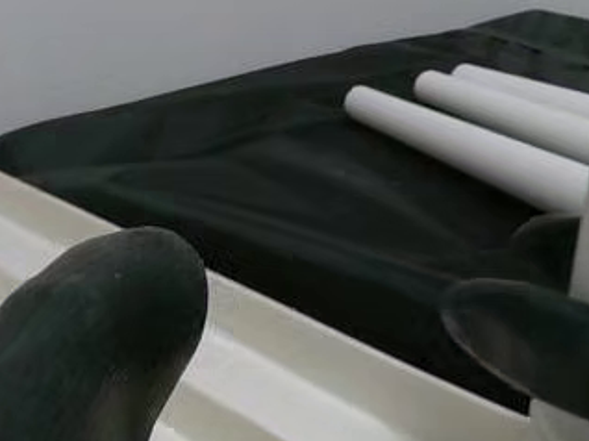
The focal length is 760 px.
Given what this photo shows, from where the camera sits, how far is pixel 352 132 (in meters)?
0.561

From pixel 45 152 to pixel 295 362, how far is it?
310mm

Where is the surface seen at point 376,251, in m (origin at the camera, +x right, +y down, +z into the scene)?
(0.046, 0.016, 0.408)

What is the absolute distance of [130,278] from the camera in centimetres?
8.2

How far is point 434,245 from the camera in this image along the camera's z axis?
15.93 inches

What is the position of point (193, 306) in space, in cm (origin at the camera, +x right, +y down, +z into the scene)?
(-1.2, 1.1, 9.4)

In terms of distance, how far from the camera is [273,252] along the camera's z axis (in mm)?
405

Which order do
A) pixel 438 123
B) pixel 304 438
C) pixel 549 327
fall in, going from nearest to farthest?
pixel 549 327
pixel 304 438
pixel 438 123

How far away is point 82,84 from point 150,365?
529 millimetres

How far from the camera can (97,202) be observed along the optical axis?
467mm

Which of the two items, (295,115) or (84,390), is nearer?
(84,390)

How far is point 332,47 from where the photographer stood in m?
0.704

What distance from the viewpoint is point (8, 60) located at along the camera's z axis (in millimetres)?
542

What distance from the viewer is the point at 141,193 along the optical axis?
46.7cm

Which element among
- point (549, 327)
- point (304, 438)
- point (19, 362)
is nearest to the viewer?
point (19, 362)

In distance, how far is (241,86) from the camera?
2.069ft

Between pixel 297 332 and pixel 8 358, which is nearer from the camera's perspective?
pixel 8 358

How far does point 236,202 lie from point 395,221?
10.2 centimetres

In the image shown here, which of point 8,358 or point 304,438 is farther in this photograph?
point 304,438

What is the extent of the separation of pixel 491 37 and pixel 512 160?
38.4cm

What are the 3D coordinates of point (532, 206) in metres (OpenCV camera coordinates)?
(0.136, -0.008, 0.418)

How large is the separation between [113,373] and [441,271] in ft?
1.036

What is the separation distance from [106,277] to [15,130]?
1.691ft
